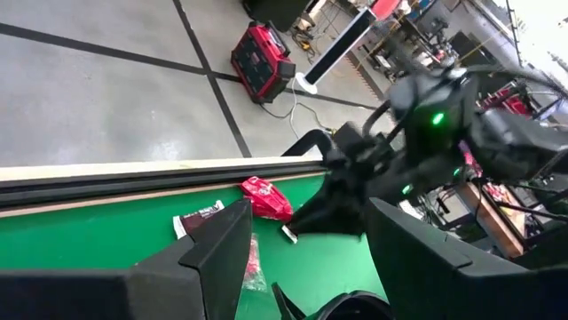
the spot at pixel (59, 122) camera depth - 1.22 m
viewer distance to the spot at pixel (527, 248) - 1.40 m
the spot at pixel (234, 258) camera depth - 0.08 m
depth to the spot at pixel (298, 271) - 0.42 m
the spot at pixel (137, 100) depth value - 1.55 m
